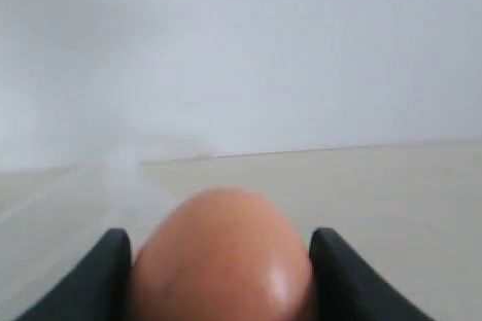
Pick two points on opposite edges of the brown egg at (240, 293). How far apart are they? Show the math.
Physical size: about 3.5 cm
Opposite edges: (129, 293), (314, 293)
Size in the image = 314 - 129 = 185 px
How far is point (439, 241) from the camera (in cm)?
38.7
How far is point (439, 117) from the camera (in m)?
0.50
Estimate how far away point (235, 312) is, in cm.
8.1
